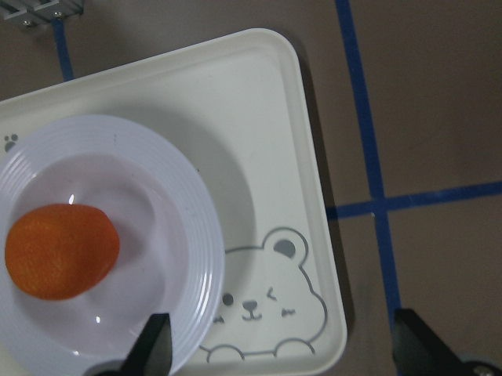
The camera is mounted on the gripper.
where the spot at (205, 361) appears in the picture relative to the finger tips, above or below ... below
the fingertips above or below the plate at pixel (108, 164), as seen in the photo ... below
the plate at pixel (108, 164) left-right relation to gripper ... left
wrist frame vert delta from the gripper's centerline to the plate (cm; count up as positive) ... 6.2
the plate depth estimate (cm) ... 28.2
